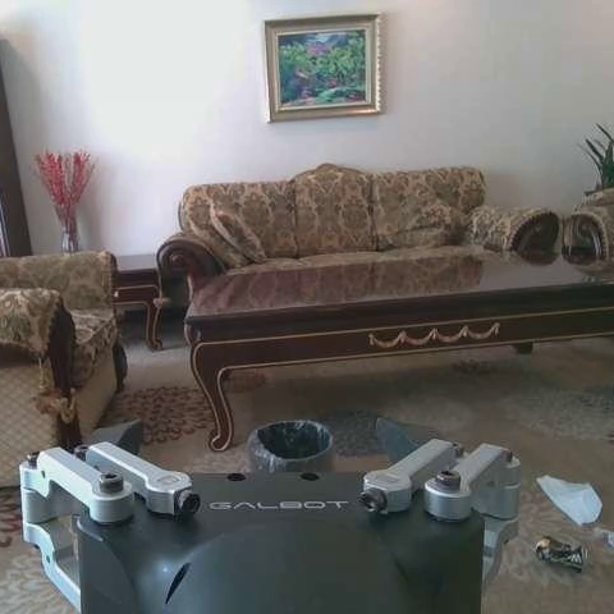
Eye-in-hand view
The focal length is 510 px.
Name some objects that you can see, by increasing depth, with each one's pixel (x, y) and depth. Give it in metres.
crushed metal can: [549, 549]; 1.145 m
white crumpled tissue: [581, 503]; 1.310 m
black trash can: [297, 445]; 1.402 m
wooden side table: [140, 283]; 2.913 m
beige floral sofa: [328, 214]; 3.357 m
gold framed painting: [330, 67]; 3.432 m
vase with red flowers: [65, 175]; 3.455 m

